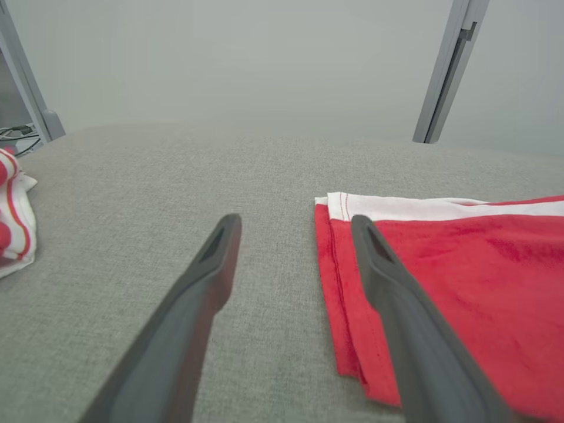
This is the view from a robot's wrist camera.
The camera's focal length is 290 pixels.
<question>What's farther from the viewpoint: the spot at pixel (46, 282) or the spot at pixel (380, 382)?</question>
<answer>spot at pixel (46, 282)</answer>
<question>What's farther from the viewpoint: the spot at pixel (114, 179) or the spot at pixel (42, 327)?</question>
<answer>spot at pixel (114, 179)</answer>
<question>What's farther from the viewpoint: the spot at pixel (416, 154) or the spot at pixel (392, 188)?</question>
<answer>spot at pixel (416, 154)</answer>
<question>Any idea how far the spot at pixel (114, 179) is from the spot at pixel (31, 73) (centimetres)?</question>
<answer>71.3</answer>
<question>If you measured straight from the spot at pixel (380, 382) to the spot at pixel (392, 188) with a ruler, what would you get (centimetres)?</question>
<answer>18.5</answer>
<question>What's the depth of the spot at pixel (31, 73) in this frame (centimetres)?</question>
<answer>73.4</answer>
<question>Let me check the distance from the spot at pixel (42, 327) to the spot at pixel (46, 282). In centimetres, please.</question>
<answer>3.5</answer>
